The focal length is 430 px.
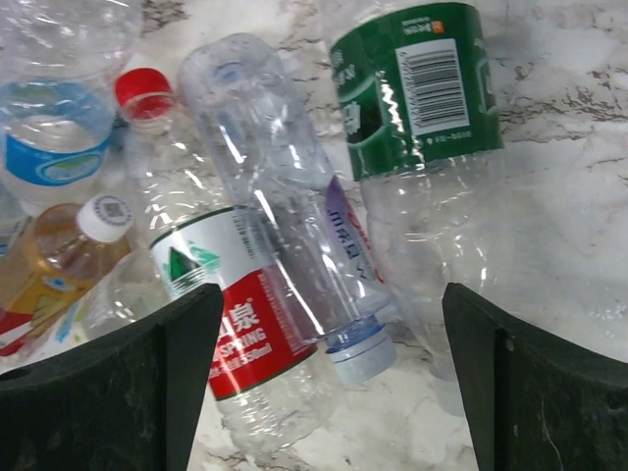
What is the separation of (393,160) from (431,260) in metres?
0.07

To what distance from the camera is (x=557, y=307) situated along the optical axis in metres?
0.19

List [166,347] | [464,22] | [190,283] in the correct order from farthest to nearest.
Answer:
[190,283]
[464,22]
[166,347]

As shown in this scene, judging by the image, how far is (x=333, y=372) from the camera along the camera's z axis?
0.26 metres

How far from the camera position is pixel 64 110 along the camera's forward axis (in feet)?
0.87

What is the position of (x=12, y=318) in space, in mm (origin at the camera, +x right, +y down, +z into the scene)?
(-223, 62, 332)

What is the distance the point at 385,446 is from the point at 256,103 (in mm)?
211

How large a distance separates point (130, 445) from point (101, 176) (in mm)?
309

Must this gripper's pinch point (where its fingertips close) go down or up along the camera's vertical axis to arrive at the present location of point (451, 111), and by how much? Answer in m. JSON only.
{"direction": "up", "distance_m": 0.064}

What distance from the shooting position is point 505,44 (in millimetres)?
185

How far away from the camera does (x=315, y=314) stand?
8.04 inches

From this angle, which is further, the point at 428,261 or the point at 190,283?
the point at 190,283

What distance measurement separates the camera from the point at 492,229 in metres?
0.20

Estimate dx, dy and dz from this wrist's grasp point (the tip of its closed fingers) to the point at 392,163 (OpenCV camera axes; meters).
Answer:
(0.024, -0.046, 0.009)

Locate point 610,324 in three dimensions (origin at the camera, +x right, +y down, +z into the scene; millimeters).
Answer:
(132, 40, 177)

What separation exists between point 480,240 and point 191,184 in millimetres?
172

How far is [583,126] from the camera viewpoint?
0.567ft

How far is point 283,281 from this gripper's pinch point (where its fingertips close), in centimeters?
6.6

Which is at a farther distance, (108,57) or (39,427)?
(108,57)

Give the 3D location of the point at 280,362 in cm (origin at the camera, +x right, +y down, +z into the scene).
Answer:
(-1.7, 6.5, 22.0)

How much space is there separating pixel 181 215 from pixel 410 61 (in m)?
0.15

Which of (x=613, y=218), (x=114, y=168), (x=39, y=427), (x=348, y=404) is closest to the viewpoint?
(x=39, y=427)

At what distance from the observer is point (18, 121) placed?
26.6 centimetres

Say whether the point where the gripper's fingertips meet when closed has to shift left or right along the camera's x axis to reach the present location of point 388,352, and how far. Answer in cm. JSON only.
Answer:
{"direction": "right", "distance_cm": 3.1}

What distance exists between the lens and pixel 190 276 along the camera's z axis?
8.80 inches

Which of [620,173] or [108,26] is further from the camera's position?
[108,26]

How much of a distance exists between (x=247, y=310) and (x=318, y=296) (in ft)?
0.13
